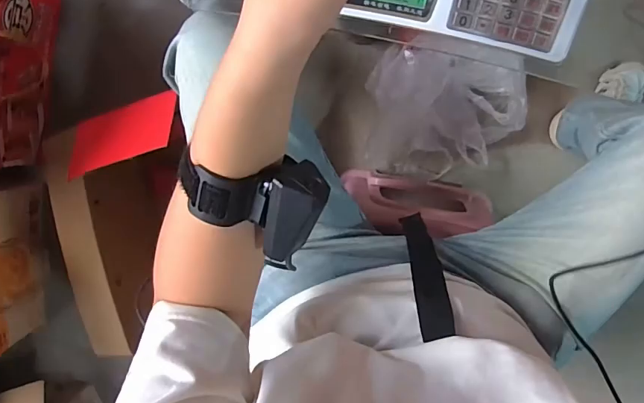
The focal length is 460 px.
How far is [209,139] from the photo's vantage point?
27.0cm

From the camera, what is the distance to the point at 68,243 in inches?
30.16

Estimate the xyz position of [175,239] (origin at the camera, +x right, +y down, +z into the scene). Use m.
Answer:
(-0.108, 0.027, 0.324)

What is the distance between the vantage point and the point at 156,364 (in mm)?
278

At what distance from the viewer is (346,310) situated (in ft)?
1.360

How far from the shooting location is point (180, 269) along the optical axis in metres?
0.327

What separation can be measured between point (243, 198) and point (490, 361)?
0.224 metres

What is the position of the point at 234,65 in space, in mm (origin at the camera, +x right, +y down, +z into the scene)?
(-51, -73, 243)

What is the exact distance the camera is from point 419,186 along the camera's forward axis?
0.847 m

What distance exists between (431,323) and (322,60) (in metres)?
0.644

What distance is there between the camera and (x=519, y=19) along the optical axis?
40.6 cm

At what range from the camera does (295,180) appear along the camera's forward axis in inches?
10.99

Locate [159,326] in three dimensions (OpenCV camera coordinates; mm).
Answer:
(-119, 86, 305)

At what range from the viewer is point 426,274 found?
430 millimetres
